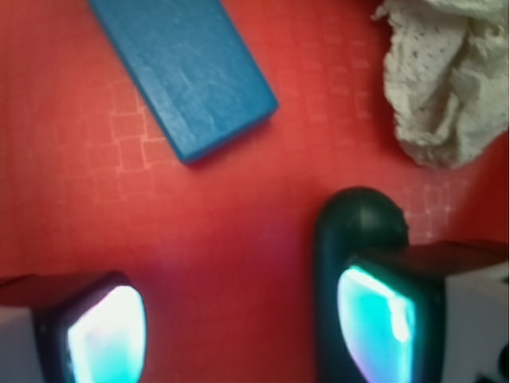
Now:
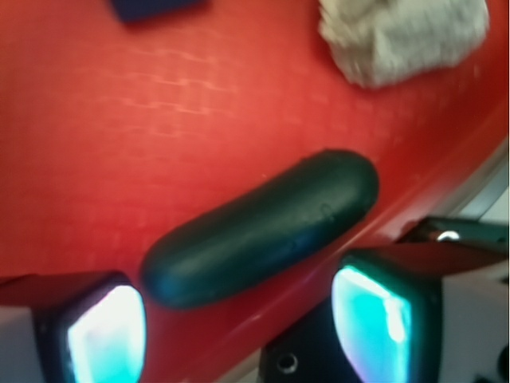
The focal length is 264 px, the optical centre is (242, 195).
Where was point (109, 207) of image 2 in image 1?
[217, 342]
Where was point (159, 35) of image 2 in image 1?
[231, 167]
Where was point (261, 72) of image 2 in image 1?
[337, 178]
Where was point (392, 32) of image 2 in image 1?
[473, 132]
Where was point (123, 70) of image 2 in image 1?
[203, 210]
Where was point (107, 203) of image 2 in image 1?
[215, 338]
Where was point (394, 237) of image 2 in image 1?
hidden
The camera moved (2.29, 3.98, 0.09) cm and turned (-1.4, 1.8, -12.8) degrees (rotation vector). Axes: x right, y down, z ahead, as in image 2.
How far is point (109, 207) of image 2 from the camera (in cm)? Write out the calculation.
Same point in image 1: (217, 342)
Lens distortion: small
With the camera's turn undone = (217, 342) rotated by (1.4, -1.8, 12.8) degrees = (178, 324)
Disparity in y = 324 − 207 = 117 px
Pixels from centre = 324 − 195 = 129 px
Depth = (focal length × move down − pixels from centre × move ahead) / disparity = (264 × 3.98 − 129 × 0.09) / 117 = (1050.72 − 11.61) / 117 = 1039.11 / 117 = 8.9 cm
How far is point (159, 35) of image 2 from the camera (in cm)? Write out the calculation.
Same point in image 1: (231, 167)
Lens distortion: too large to triangulate
Depth by eye ≈ 8.2 cm
